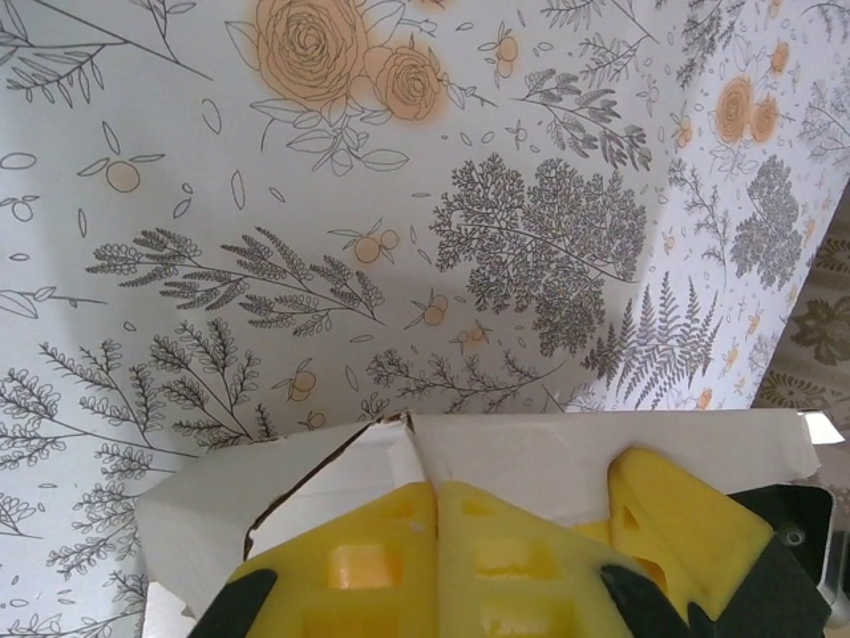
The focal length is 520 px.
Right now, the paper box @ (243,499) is 2.6 inches from the gripper tips.
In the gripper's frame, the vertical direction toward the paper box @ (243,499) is down.
